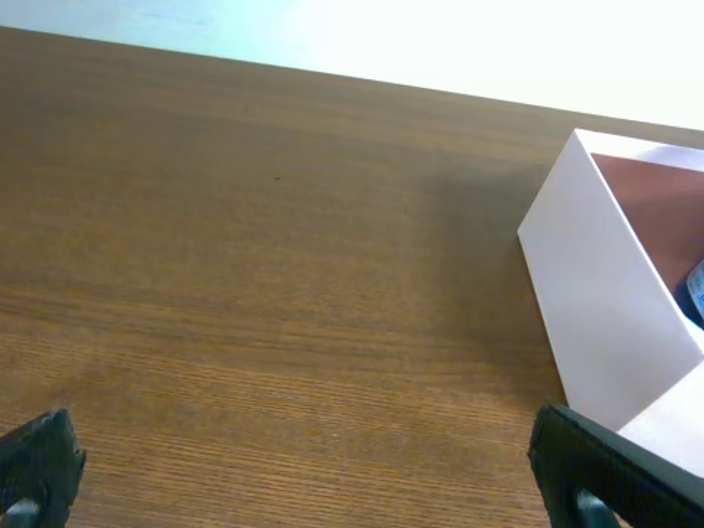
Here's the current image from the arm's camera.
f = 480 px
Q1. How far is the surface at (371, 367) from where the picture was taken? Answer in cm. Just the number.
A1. 27.9

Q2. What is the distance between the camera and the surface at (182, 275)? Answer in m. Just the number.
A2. 0.303

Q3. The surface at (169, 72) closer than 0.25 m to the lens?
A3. Nope.

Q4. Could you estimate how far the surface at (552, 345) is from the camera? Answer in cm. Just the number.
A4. 31.5

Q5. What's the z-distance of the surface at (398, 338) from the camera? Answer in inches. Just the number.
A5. 11.7

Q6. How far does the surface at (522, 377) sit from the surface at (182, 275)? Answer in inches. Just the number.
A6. 8.7

